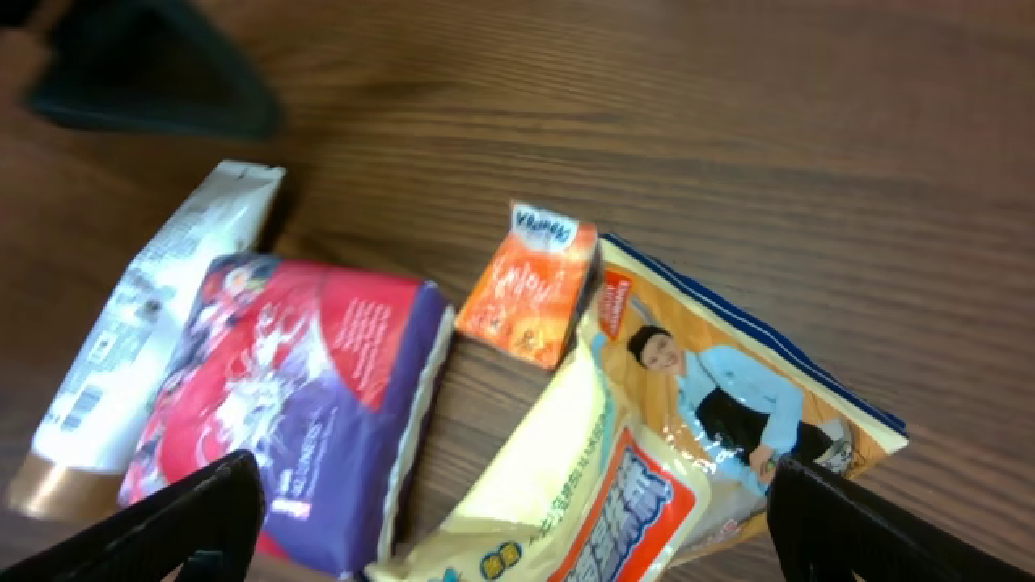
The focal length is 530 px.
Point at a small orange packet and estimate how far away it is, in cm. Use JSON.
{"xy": [519, 307], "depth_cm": 25.3}
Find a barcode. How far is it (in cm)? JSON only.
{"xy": [88, 398], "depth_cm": 26.7}
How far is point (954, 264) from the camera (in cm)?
24.8
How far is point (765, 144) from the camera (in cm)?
28.1
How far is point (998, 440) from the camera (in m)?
0.226
